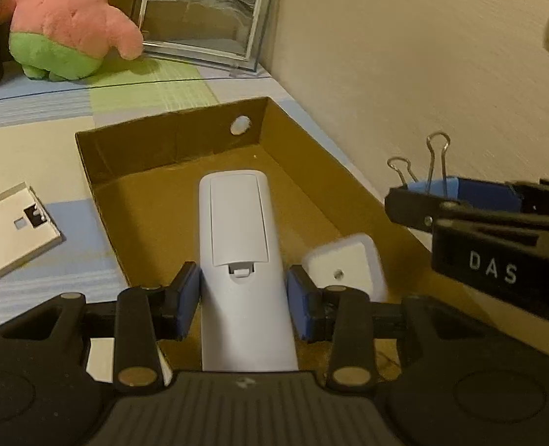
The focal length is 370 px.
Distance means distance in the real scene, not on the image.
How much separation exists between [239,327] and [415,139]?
30.3cm

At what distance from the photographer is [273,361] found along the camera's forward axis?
13.3cm

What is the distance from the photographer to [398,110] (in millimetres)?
371

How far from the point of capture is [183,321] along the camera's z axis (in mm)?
108

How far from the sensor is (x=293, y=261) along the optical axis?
0.32 metres

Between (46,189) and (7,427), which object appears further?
(46,189)

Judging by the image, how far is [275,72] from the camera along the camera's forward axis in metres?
0.56

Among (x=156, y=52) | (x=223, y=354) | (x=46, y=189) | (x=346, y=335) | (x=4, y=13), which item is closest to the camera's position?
(x=346, y=335)

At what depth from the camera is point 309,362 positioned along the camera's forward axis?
257 millimetres

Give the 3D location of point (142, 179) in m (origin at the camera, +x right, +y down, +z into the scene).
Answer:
(-0.129, -0.041, 0.341)

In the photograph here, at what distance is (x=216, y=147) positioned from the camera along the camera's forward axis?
38.7cm

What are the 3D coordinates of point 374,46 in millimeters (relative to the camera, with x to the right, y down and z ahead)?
(118, -197, 372)

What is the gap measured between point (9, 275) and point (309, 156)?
299 mm

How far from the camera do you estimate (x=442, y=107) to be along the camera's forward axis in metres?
0.32

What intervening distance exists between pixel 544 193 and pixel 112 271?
0.992ft

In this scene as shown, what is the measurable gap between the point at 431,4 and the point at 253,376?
367 millimetres

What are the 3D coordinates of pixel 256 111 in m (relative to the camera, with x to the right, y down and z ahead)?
(-0.019, -0.122, 0.386)

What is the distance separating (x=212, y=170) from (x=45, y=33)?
11.33 inches

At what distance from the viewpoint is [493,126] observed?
0.28 m

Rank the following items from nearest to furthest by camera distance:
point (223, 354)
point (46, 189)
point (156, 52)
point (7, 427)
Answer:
point (7, 427) < point (223, 354) < point (46, 189) < point (156, 52)

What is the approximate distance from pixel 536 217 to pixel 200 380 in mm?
129

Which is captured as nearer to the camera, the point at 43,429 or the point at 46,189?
the point at 43,429
